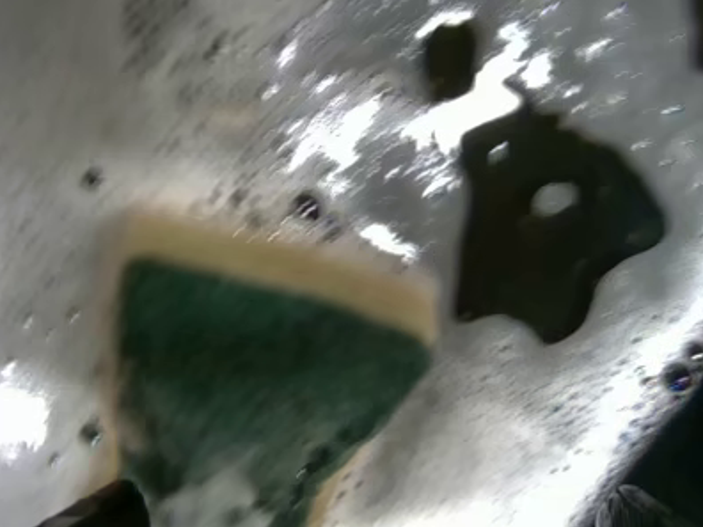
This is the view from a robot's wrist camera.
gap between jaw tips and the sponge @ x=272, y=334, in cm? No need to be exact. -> ~3 cm
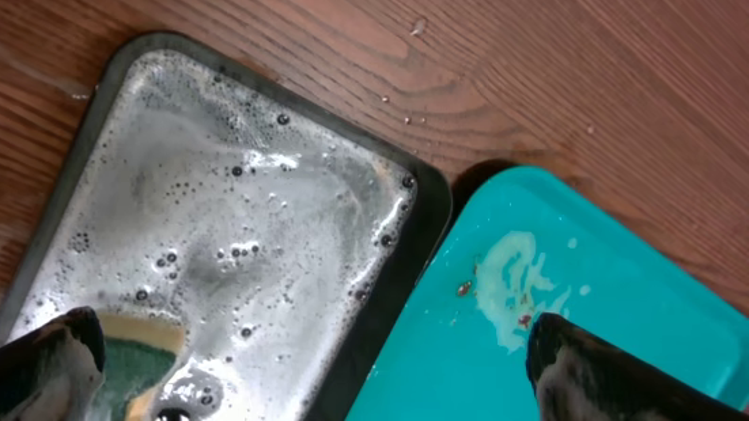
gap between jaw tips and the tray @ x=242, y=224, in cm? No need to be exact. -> ~15 cm
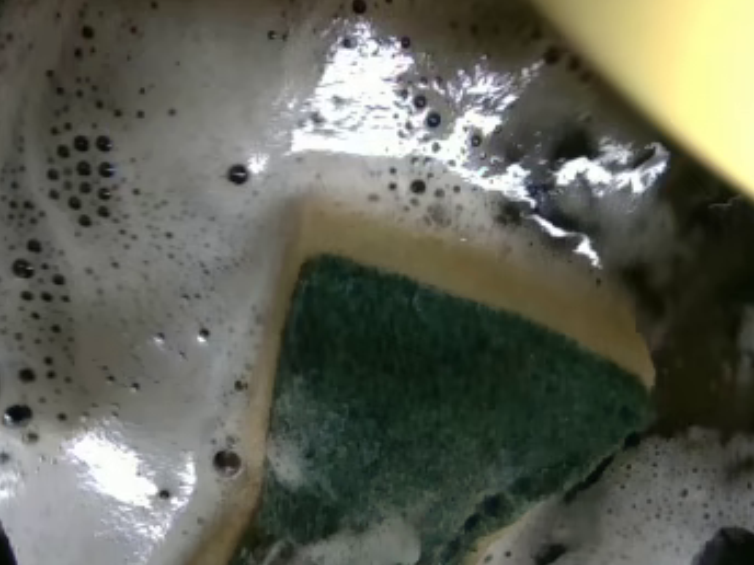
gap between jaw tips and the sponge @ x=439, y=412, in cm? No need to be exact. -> ~2 cm
